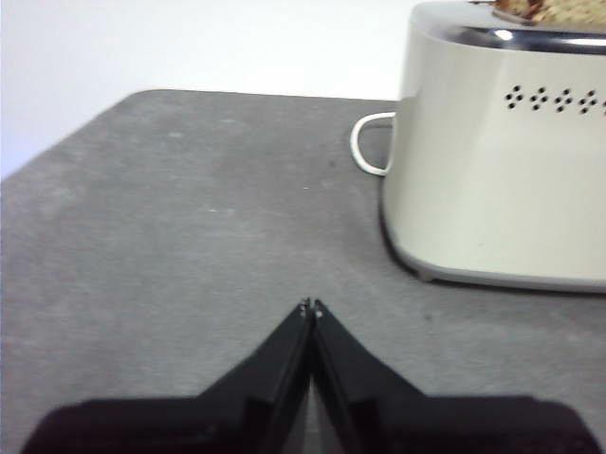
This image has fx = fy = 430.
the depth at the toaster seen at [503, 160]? 10.4 in
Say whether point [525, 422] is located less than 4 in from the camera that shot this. Yes
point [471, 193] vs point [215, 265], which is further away Point [215, 265]
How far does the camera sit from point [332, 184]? 18.6 in
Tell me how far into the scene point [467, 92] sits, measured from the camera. 9.9 in
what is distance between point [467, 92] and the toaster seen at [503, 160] 1.9 in
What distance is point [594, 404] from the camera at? 9.7 in
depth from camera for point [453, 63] 9.8 in
